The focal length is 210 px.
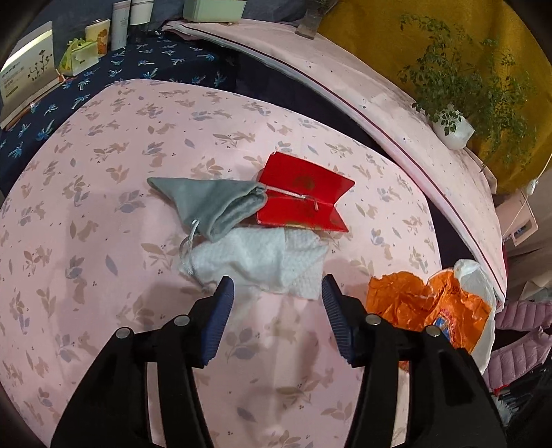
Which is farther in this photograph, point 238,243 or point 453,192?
point 453,192

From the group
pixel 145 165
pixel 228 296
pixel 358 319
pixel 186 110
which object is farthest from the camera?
pixel 186 110

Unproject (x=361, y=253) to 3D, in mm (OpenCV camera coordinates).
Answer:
(95, 33, 223)

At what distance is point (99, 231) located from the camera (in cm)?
14.4

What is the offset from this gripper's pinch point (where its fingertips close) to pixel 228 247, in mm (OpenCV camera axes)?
(-37, -17, 31)

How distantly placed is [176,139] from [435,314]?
0.309 m

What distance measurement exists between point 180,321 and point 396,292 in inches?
5.92

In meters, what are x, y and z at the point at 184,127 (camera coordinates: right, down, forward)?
(-0.116, -0.121, 0.231)

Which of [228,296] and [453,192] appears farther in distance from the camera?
[453,192]

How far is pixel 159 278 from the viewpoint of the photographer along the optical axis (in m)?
0.147

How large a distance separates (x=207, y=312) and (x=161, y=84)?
38.6 centimetres

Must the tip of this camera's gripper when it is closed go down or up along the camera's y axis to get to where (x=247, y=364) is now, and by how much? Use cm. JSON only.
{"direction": "down", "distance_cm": 7.5}

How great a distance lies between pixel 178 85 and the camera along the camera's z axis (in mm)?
284

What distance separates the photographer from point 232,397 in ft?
0.394

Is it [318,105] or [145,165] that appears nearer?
[145,165]

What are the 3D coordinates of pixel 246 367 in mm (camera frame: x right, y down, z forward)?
(-24, 111, 136)

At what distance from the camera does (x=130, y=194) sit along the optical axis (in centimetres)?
17.0

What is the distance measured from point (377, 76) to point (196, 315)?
986 millimetres

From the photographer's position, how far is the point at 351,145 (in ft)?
1.069

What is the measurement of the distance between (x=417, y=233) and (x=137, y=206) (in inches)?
14.38

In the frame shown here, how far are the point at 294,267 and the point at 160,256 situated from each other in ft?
0.364

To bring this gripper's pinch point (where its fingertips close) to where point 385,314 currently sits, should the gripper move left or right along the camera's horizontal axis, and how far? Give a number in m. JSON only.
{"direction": "right", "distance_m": 0.082}

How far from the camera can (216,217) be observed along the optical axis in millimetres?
160

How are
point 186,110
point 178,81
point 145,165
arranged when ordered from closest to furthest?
point 145,165, point 186,110, point 178,81

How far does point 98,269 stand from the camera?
0.424 ft

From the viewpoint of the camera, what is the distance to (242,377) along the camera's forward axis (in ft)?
0.430

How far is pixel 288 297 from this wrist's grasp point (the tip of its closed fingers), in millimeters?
53
